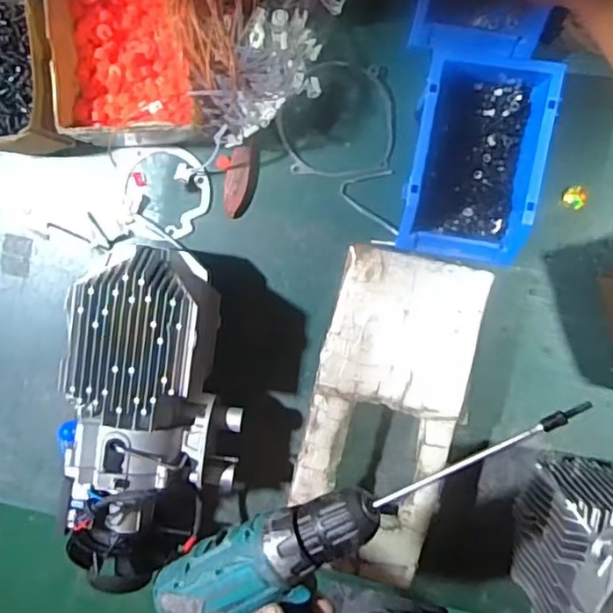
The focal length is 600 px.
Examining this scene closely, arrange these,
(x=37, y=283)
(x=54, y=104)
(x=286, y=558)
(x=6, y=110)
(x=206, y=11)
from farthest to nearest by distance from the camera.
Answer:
(x=37, y=283) > (x=6, y=110) > (x=54, y=104) > (x=206, y=11) > (x=286, y=558)

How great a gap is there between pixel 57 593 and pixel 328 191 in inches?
53.74

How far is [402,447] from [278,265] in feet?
0.78

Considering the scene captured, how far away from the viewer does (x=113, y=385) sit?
0.54 meters

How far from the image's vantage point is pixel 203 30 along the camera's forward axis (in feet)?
1.58

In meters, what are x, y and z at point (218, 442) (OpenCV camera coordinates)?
(-0.097, 0.149, 0.661)

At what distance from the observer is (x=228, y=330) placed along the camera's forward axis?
2.162ft

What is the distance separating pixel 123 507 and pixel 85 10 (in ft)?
1.59

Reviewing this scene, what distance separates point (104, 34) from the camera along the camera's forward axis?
1.874 feet

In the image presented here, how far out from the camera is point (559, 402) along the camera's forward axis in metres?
0.63

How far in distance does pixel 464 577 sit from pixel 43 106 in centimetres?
65.0

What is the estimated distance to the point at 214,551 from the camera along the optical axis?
0.43 metres

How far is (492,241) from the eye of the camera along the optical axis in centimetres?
59.3

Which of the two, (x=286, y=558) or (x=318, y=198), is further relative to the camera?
(x=318, y=198)

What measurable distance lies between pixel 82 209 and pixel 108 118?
0.408 feet

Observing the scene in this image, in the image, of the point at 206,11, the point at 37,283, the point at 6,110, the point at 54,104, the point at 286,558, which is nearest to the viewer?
the point at 286,558

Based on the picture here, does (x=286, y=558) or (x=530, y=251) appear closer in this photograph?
(x=286, y=558)

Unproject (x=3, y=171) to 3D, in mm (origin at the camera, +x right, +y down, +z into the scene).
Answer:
(-338, -150, 655)

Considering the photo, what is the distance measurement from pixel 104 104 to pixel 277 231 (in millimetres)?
212

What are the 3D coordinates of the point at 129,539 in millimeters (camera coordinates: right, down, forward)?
(-174, 229, 593)

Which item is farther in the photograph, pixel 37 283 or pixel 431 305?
pixel 37 283

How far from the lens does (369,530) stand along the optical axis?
0.40 meters

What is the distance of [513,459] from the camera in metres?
0.66
